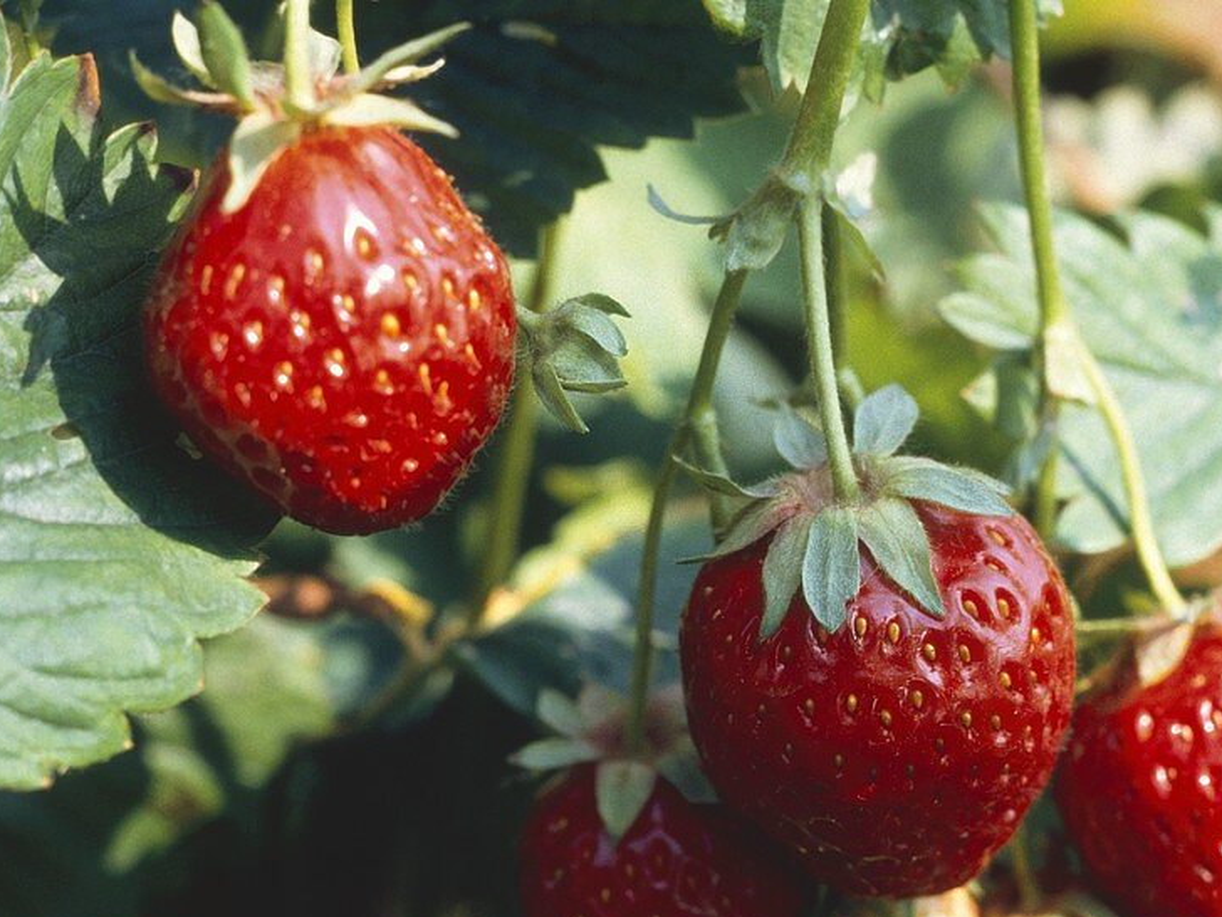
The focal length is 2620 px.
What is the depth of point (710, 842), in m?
0.241
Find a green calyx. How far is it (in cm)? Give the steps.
Location: (851, 524)
Endpoints: (710, 556), (984, 476)
Span in the image = sqrt((984 - 710)^2 + (556 - 476)^2) = 285 px
Actual span ≈ 2.4 cm
Distance from the camera = focal length * actual span / span in the image = 2620 * 2.4 / 285 = 22.1 cm
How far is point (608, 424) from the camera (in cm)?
36.1
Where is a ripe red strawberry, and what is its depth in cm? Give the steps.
Location: (338, 330)
Endpoints: (304, 130), (371, 529)
Span in the image = sqrt((371 - 304)^2 + (529 - 130)^2) = 405 px
Actual span ≈ 3.2 cm
Distance from the camera = focal length * actual span / span in the image = 2620 * 3.2 / 405 = 20.7 cm
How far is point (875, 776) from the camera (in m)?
0.217
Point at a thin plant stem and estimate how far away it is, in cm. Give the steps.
Location: (662, 496)
Endpoints: (625, 739), (732, 271)
Span in the image = sqrt((732 - 625)^2 + (739 - 271)^2) = 480 px
Actual span ≈ 4.1 cm
Distance from the camera = focal length * actual span / span in the image = 2620 * 4.1 / 480 = 22.4 cm
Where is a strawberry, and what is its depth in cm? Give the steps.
Location: (880, 665)
Endpoints: (865, 403), (895, 896)
Span in the image = sqrt((895 - 865)^2 + (896 - 403)^2) = 494 px
Actual span ≈ 4.1 cm
Distance from the camera = focal length * actual span / span in the image = 2620 * 4.1 / 494 = 21.7 cm
